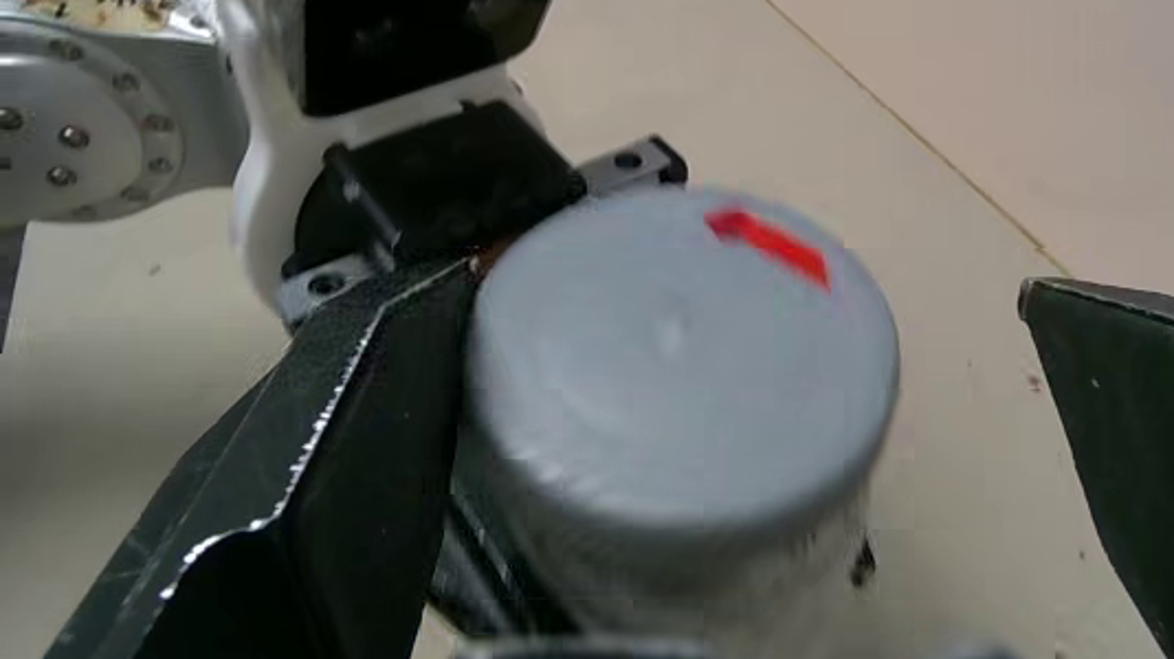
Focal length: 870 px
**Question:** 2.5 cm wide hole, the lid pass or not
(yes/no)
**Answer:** No.

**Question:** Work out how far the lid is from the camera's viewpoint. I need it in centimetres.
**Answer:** About 9.1 cm.

